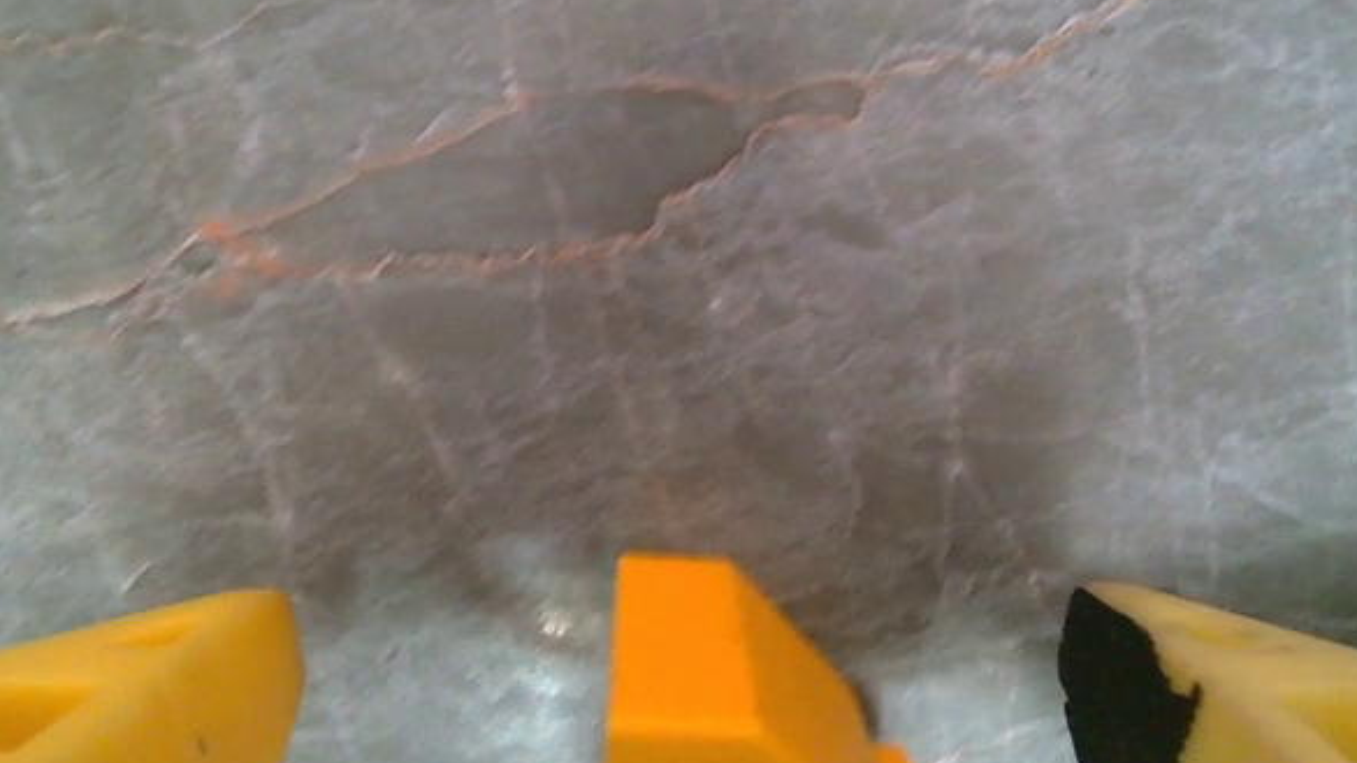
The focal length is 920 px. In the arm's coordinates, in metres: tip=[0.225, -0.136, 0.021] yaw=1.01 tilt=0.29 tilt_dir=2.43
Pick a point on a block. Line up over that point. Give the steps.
Block: at (741, 750)
Going straight down, the gripper lands at: (666, 636)
Gap right in the picture ≈ 0.006 m
Gap up in the picture ≈ 0.002 m
Picture right, in the arm's axes = (cos(yaw), sin(yaw)) = (cos(1.01), sin(1.01)) = (0.532, 0.847)
Picture up, in the arm's axes = (-sin(yaw), cos(yaw)) = (-0.847, 0.532)
Move = gap right × picture right + gap up × picture up = 0.006 × (0.532, 0.847) + 0.002 × (-0.847, 0.532) = (0.001, 0.006) m
Target = tip + move = (0.225, -0.136) + (0.001, 0.006) = (0.226, -0.130) m
Length of the move = √(0.001² + 0.006²) = 0.006 m
Lined up before the move (within 0.02 m)? 0.006 < 0.02, so yes
